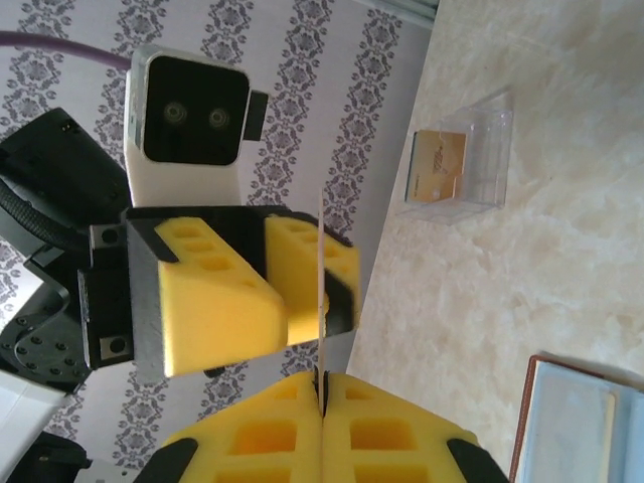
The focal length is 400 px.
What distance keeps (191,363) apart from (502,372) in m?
0.302

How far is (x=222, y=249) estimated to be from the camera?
13.1 centimetres

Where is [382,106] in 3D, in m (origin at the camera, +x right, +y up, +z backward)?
(0.114, 0.263, -0.743)

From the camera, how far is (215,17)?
2.200 feet

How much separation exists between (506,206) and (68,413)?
0.709 metres

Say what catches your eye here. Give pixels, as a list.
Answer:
- card (320, 272)
- clear plastic box (455, 161)

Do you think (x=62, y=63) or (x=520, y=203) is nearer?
(x=520, y=203)

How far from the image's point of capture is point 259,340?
0.370 feet

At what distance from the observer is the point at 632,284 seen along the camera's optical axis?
24.4 centimetres

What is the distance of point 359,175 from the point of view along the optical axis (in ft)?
2.452

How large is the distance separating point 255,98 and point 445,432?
0.151 m

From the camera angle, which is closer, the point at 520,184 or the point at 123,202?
the point at 123,202

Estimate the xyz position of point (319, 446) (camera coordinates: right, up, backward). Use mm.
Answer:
(0, -32, -63)

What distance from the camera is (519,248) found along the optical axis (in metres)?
0.351

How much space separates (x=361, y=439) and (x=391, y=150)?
2.388ft

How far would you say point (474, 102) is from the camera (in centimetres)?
48.2

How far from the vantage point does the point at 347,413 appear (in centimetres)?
7.1
